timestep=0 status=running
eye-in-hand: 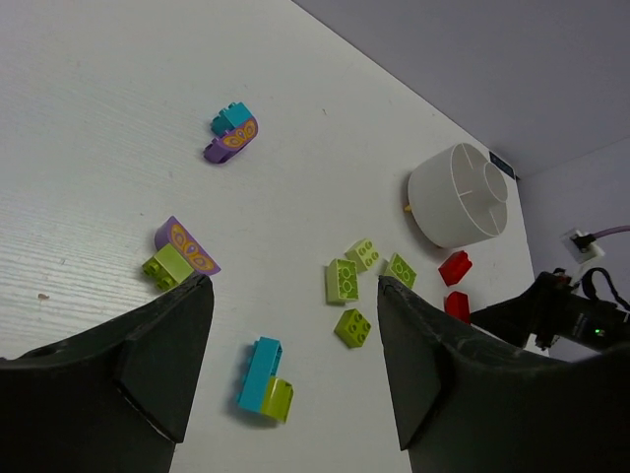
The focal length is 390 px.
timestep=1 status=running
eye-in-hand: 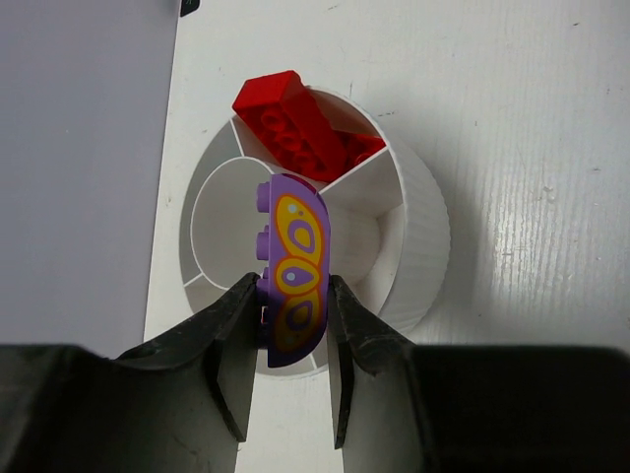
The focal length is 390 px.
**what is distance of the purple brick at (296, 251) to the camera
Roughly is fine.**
Approximately 0.12 meters

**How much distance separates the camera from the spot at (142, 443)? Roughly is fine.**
Approximately 0.05 meters

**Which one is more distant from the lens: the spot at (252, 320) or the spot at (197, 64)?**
The spot at (197, 64)

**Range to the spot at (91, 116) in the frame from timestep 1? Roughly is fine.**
Approximately 0.36 meters

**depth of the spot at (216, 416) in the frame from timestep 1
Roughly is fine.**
Approximately 0.08 meters

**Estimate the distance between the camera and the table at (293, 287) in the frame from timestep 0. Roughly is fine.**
Approximately 0.43 meters

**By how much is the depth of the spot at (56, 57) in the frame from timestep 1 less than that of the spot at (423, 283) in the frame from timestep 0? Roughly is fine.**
0.24 meters

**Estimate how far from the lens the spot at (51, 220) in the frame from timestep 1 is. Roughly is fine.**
Approximately 0.34 meters

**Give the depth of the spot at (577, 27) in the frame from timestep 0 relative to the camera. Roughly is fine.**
Approximately 0.59 meters

